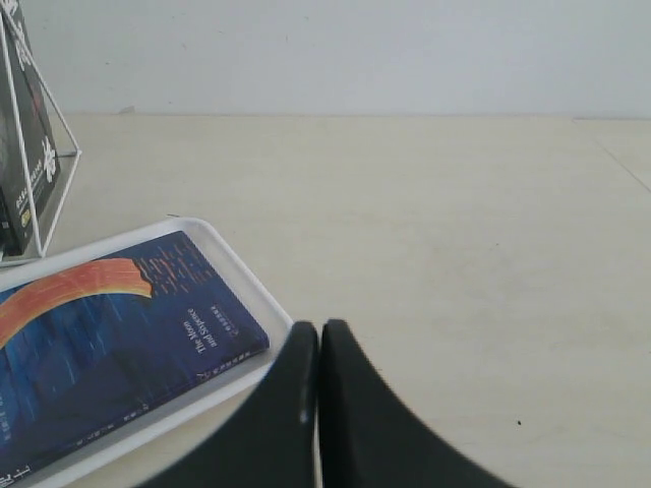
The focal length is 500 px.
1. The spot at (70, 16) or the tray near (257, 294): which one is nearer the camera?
tray near (257, 294)
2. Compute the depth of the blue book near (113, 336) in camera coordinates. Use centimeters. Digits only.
33.3
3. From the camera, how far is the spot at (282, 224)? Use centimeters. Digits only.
46.8
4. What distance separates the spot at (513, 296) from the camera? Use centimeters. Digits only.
39.5
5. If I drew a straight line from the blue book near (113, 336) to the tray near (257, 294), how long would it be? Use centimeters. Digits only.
10.2
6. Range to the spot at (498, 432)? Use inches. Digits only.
11.7
